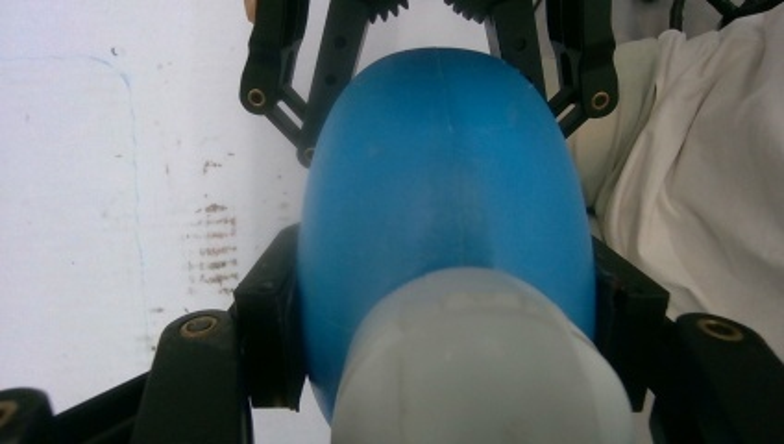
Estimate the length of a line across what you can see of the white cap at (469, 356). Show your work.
Actual size: about 3.5 cm
Edge pixels: (350, 356), (600, 356)
Size in pixels = 600 - 350 = 250 px
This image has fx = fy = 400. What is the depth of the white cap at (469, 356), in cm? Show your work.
Depth = focal length * actual size / size in pixels = 400 * 3.5 / 250 = 5.6 cm
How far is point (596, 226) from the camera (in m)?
0.476
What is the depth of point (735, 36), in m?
0.387
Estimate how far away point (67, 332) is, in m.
0.325
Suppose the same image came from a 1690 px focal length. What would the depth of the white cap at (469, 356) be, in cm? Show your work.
Depth = focal length * actual size / size in pixels = 1690 * 3.5 / 250 = 23.7 cm
